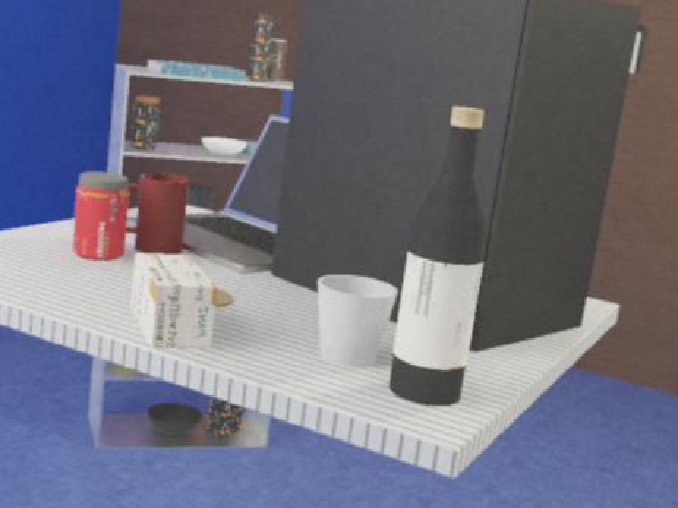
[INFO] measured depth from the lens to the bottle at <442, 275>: 3.3 feet
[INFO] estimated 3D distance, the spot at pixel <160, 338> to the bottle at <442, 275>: 1.0 feet
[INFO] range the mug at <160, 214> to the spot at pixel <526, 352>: 1.9 feet
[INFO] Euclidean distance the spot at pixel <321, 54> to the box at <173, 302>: 1.5 feet
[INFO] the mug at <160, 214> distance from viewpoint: 4.8 feet
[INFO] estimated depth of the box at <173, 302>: 3.5 feet
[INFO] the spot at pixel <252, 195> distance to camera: 5.9 feet
